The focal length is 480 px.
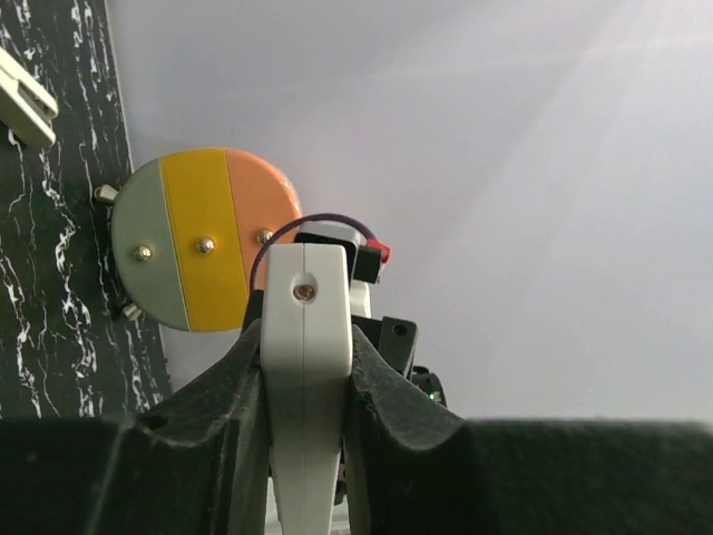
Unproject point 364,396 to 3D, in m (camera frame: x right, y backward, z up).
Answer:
(0.001, -0.091, -0.024)

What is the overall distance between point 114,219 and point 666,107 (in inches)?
32.99

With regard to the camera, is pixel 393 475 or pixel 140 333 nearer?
pixel 393 475

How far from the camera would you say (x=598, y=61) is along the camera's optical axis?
0.788 metres

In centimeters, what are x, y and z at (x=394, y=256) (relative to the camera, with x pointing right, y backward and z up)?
(6.2, -81.9, 1.7)

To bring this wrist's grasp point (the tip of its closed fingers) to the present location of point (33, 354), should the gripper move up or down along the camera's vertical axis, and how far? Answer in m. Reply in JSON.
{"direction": "down", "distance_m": 0.062}

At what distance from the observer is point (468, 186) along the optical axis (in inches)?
31.74

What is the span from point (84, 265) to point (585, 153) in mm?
755

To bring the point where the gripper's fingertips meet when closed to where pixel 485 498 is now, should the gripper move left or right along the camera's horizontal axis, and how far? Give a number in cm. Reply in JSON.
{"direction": "right", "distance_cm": 2.6}

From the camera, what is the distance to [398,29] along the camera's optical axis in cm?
77.5

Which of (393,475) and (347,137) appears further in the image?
(347,137)

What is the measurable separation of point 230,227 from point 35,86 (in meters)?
0.244

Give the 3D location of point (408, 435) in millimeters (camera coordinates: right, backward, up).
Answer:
(7, -70, -24)

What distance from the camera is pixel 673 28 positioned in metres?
0.786

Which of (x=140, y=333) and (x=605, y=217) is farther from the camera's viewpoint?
(x=605, y=217)

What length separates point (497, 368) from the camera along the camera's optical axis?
85.4 centimetres

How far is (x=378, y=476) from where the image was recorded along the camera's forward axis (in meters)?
0.072

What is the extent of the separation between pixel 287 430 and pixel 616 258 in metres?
0.838

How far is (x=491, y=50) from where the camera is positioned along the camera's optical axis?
78.2 centimetres

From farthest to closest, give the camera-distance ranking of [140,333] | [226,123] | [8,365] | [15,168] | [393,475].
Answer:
[226,123], [140,333], [15,168], [8,365], [393,475]

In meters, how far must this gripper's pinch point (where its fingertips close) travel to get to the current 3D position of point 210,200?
0.459

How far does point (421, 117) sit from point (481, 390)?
1.560 feet

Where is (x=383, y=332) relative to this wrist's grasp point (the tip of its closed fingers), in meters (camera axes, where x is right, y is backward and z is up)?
(0.031, -0.131, -0.018)

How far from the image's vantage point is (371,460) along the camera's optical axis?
7.9 cm

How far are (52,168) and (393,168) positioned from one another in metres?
0.498

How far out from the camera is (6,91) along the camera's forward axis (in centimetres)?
38.4

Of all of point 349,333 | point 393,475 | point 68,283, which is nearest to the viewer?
point 393,475
